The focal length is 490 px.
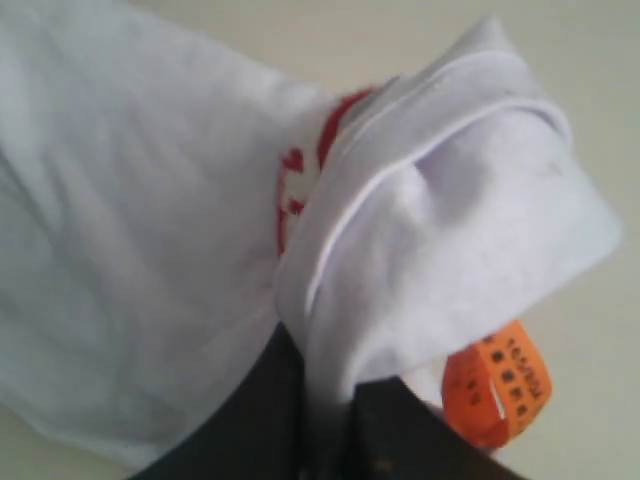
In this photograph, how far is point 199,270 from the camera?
0.876 feet

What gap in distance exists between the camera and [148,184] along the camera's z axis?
0.899 ft

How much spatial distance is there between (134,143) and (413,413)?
9.65 inches

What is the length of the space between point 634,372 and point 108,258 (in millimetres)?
262

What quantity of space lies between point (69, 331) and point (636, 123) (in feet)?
1.017

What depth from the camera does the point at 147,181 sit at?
0.900ft

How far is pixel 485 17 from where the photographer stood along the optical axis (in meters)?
0.286

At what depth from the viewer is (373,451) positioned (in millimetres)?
67

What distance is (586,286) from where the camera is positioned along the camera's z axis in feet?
0.785

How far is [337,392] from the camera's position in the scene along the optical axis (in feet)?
0.288

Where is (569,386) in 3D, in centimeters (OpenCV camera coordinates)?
(11.6, 7.6, 23.0)

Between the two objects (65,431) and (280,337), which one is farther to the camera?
(65,431)

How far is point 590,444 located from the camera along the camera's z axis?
8.74 inches

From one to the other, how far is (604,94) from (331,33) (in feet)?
0.513

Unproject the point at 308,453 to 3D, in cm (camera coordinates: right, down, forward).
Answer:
(-0.2, 4.5, 9.5)

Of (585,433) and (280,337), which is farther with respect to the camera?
(585,433)

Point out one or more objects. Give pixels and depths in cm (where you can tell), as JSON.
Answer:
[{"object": "orange neck tag", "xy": [499, 385]}, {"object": "white T-shirt", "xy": [129, 250], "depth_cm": 26.6}]

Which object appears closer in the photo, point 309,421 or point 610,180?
point 309,421
